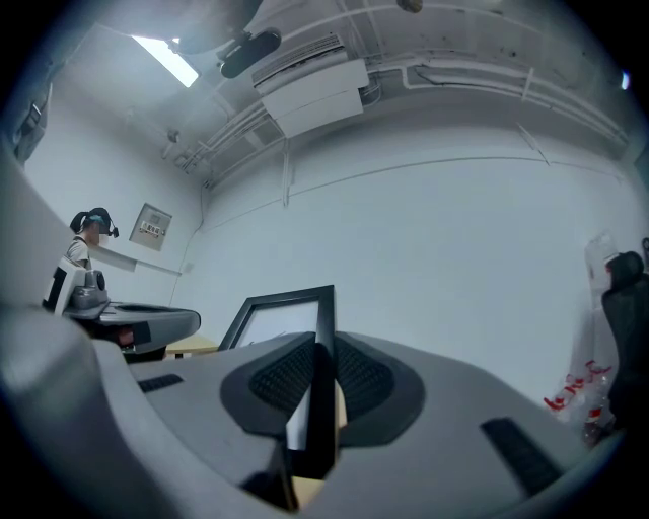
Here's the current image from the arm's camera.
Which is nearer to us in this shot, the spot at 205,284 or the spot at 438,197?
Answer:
spot at 438,197
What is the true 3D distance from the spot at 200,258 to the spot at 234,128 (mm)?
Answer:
1492
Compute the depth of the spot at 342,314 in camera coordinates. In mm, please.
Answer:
740
